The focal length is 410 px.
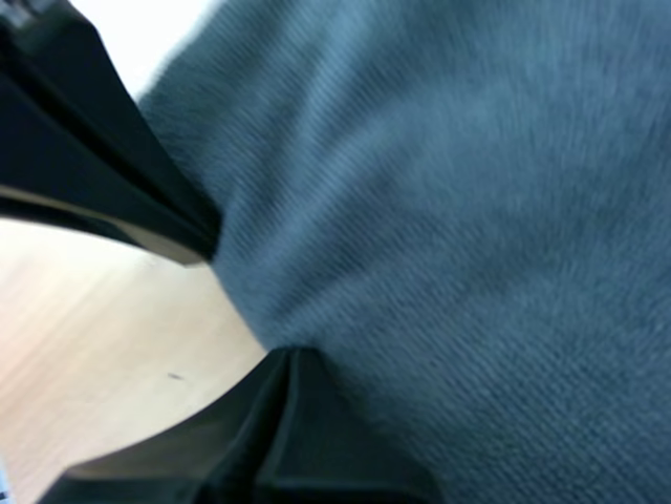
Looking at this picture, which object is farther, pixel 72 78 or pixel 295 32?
pixel 295 32

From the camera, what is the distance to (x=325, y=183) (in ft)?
0.387

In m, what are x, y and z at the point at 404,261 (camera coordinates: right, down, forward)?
(0.017, 0.002, 0.111)

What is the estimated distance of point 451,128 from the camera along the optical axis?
112 millimetres

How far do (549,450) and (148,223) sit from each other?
0.121m

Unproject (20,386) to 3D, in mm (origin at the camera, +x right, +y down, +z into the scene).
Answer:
(-150, 61, 189)

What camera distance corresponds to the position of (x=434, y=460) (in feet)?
0.331

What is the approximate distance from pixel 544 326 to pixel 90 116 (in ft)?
0.409

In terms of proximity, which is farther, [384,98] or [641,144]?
[384,98]

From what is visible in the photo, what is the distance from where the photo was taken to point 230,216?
0.126 m

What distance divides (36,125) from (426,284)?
0.101m

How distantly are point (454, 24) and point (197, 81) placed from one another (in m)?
0.081

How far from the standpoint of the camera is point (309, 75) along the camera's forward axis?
0.406ft

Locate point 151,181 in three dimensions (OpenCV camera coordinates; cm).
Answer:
(-5.6, -2.2, 12.0)

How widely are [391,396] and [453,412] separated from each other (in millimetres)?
16

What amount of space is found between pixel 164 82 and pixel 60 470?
0.542 ft

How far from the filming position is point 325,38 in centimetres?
12.3

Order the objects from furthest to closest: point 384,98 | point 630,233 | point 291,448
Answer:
1. point 384,98
2. point 630,233
3. point 291,448

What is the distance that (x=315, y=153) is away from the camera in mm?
121

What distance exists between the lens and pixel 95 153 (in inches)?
4.30

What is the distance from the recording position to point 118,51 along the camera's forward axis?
20.1 cm

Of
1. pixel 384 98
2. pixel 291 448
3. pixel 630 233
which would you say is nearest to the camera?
pixel 291 448

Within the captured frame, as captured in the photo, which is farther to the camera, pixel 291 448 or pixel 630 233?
pixel 630 233
